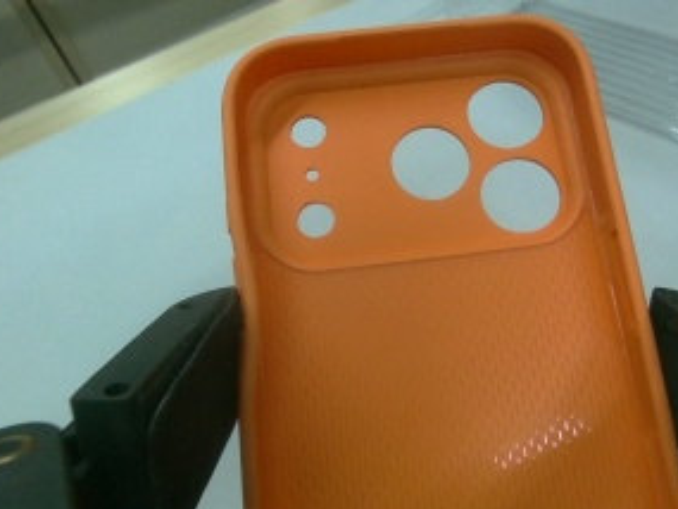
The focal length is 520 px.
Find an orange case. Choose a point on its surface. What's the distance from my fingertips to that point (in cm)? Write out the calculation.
Where the fingertips would meet: at (437, 320), depth ≈ 11.4 cm
Orange case: at (460, 445), depth ≈ 8.7 cm
Forward = object depth - fingertip depth = 8.7 - 11.4 = -2.7 cm
Right of the fingertips ≈ 0.2 cm
Down from the fingertips ≈ 2.0 cm
Total distance = √(forward² + right² + down²) = √((-2.7)² + 0.2² + 2.0²) = 3.4 cm
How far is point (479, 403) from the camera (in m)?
0.089
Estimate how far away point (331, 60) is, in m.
0.099
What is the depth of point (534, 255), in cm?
9.5
